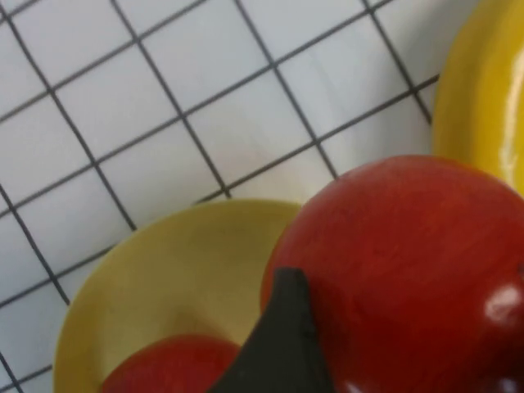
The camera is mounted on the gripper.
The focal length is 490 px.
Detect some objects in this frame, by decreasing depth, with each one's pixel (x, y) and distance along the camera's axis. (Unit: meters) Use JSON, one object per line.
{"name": "yellow plate", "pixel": [200, 268], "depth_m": 0.233}
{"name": "yellow plate", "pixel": [479, 116], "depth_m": 0.181}

